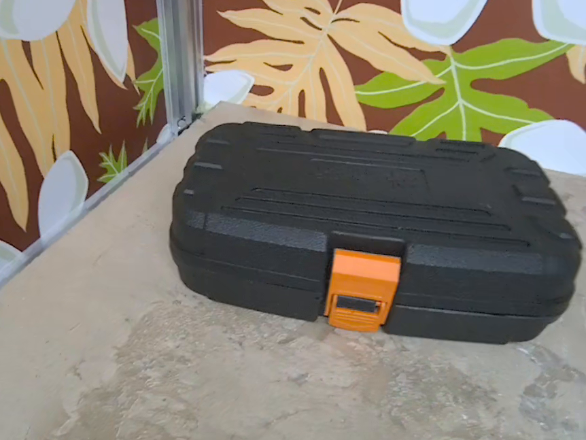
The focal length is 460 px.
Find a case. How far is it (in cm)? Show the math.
Position in the image: (368, 198)
Endpoints: (172, 213), (581, 253)
Size in pixels = √((581 - 172)² + (253 - 213)²) = 411 px
Actual size ≈ 23.1 cm
Depth = focal length × actual size / size in pixels = 460 × 23.1 / 411 = 25.9 cm
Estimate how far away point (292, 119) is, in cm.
52.9
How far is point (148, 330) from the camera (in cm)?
29.1
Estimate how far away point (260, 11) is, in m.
0.496
